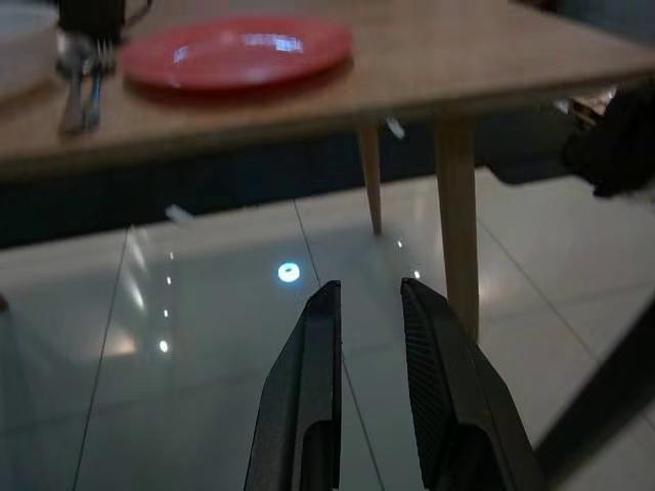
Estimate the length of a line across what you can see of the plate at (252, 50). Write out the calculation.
Real span ≈ 20.8 cm
Edge pixels: (122, 64), (352, 41)
Span in the image = sqrt((352 - 122)^2 + (64 - 41)^2) = 231 px
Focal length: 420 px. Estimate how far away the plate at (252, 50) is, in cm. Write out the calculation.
Distance from the camera = focal length * real span / span in the image = 420 * 20.8 / 231 = 37.8 cm
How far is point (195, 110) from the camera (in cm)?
31.7
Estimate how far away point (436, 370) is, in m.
0.08
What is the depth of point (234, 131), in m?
0.30
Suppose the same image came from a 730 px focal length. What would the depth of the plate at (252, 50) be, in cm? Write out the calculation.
Distance from the camera = focal length * real span / span in the image = 730 * 20.8 / 231 = 65.7 cm
